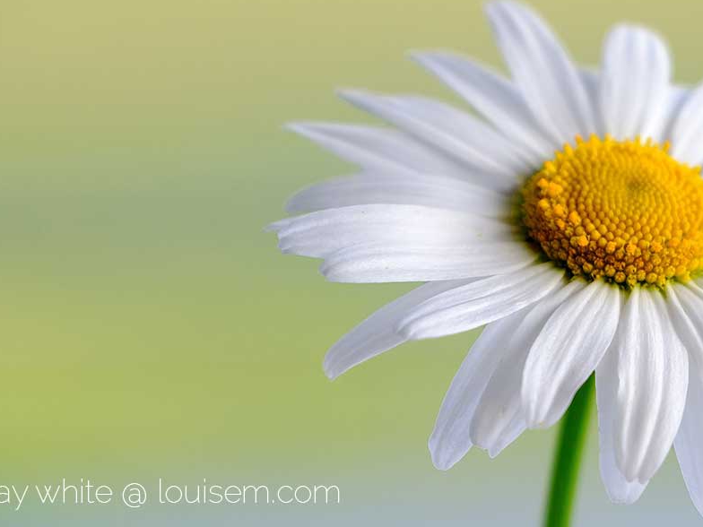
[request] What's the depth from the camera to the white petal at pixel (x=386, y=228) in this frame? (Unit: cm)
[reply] 11.1 cm.
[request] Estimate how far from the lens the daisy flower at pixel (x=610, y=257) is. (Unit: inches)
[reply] 4.5 in.
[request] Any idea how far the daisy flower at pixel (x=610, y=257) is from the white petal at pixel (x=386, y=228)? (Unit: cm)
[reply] 1.7 cm.
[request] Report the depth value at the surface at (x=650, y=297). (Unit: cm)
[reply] 11.3 cm.
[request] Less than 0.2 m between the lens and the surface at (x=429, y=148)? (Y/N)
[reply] Y.
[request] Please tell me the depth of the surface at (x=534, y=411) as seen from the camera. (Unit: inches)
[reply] 4.0 in.
